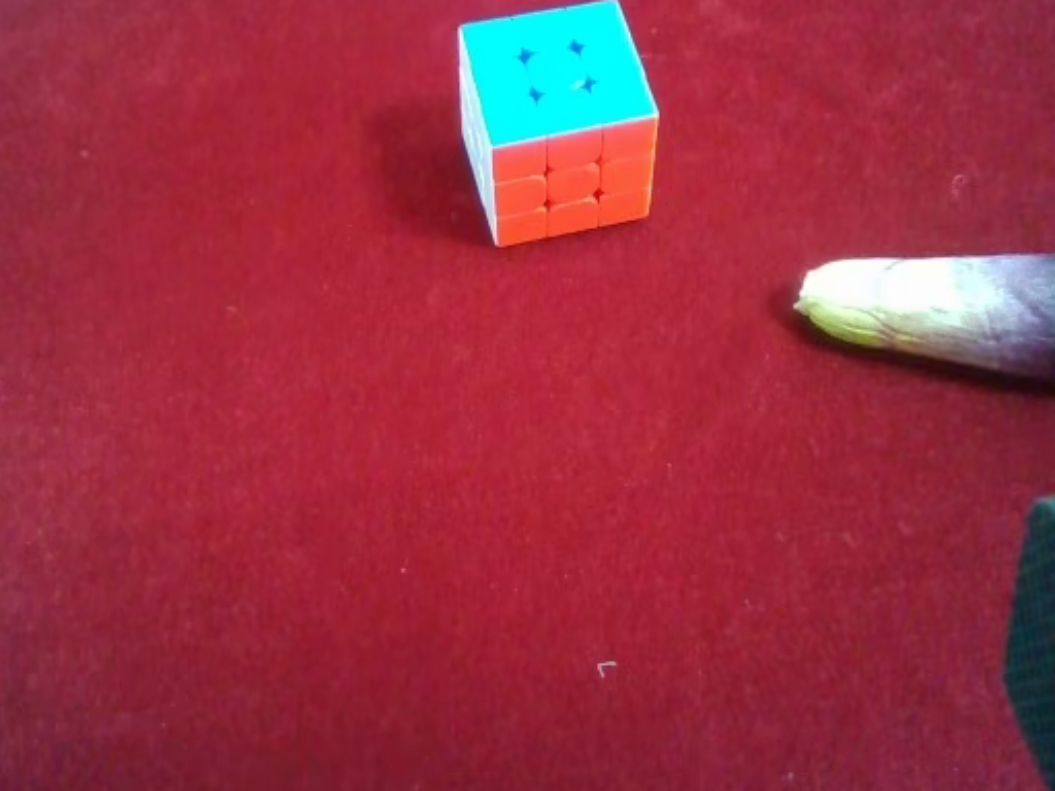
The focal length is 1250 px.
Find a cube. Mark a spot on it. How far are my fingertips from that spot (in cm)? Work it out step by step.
Where the fingertips would meet: at (496, 605), depth ≈ 12.0 cm
Cube: at (559, 110), depth ≈ 40.4 cm
Forward = object depth − fingertip depth = 40.4 − 12.0 = 28.4 cm
Right of the fingertips ≈ 2.9 cm
Down from the fingertips ≈ -9.3 cm
Distance = √(forward² + right² + down²) = √(28.4² + 2.9² + (-9.3)²) = 30.0 cm
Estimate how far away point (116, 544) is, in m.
0.388
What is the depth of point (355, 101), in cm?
48.6
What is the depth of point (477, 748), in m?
0.351
